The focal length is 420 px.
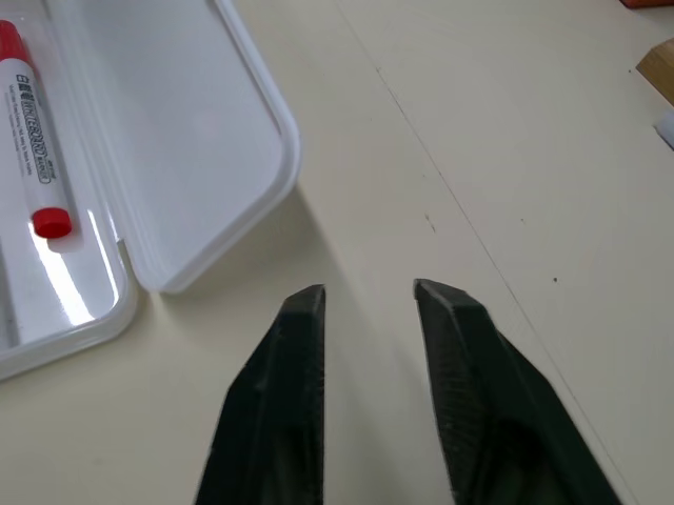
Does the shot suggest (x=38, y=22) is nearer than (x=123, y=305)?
No

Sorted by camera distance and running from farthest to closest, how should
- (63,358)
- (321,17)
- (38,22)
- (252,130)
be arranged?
(321,17) > (38,22) > (63,358) > (252,130)

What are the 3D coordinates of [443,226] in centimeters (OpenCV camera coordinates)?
(6.1, -1.4, 22.6)

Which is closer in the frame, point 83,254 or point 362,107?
point 83,254

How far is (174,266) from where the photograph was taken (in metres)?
0.158

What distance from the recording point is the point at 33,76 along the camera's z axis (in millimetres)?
201

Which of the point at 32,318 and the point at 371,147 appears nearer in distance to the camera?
the point at 32,318

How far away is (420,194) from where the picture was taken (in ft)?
0.760

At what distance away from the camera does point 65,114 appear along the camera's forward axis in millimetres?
199

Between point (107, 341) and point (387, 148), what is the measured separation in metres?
0.172

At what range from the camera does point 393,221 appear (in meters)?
0.219

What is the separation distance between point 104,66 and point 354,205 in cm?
14.4

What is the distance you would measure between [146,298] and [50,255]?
44 mm

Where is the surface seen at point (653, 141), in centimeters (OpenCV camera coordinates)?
(24.0, -8.3, 30.5)

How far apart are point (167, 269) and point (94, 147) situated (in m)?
0.082

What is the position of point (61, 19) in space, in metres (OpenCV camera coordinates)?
(-0.146, -0.126, 0.222)

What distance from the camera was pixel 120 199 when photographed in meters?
0.184

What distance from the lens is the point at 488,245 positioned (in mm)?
228

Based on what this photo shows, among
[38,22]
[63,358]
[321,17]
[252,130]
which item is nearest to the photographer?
[252,130]

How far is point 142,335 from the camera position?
0.550 ft

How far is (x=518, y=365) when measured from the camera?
0.066 m

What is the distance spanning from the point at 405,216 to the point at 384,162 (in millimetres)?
35

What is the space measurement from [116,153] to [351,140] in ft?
0.398
